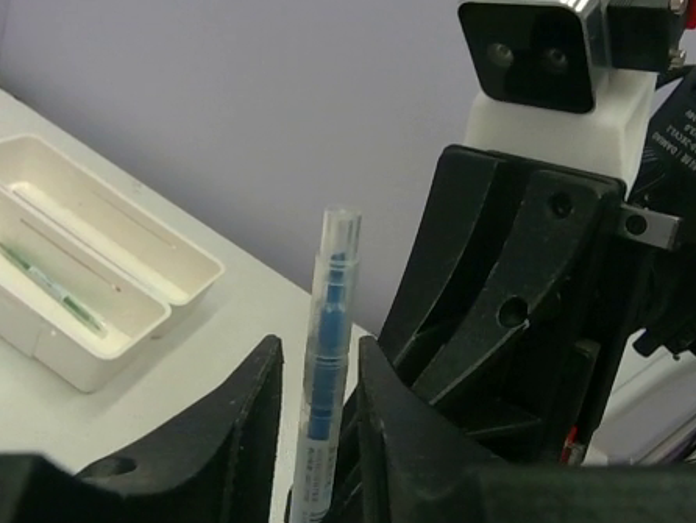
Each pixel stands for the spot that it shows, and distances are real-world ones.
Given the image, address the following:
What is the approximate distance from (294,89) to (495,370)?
0.615 metres

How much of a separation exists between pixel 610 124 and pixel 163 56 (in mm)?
708

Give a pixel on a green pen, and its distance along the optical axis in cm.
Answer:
(49, 280), 58.6 cm

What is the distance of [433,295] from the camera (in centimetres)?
18.4

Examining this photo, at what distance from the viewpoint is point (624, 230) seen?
177 mm

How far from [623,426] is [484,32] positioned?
2.303ft

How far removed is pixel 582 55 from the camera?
0.168m

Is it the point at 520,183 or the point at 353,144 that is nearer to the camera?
the point at 520,183

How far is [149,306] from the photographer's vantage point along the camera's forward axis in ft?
1.859

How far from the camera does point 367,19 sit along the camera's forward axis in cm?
67.9

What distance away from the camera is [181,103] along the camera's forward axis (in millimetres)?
793

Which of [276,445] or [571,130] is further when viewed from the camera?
[571,130]

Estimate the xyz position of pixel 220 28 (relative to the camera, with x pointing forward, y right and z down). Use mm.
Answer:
(737, -153, -280)

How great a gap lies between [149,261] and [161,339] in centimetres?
10.6

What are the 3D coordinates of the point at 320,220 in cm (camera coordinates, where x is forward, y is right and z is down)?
(79.5, -3.6, -5.2)

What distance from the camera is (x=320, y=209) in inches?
31.11

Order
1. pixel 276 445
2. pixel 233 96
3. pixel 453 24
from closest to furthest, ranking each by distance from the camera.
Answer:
1. pixel 276 445
2. pixel 453 24
3. pixel 233 96

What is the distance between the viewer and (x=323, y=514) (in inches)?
5.95
